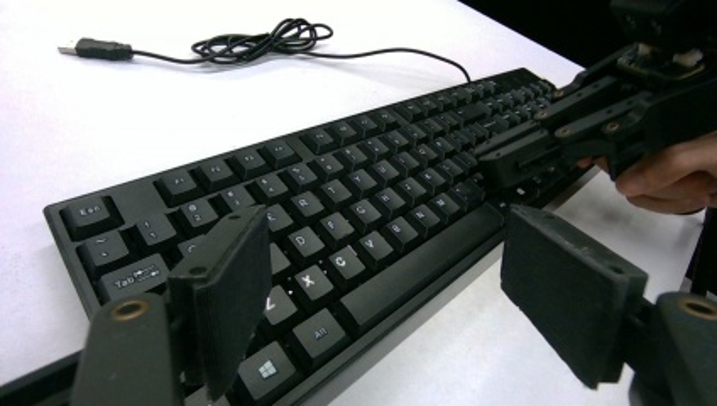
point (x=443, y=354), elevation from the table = 0.0 inches.
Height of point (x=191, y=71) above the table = 0.0 inches.
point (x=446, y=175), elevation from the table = 0.8 inches.
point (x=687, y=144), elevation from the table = 3.3 inches.
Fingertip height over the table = 3.0 inches.
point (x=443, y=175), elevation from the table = 0.8 inches.
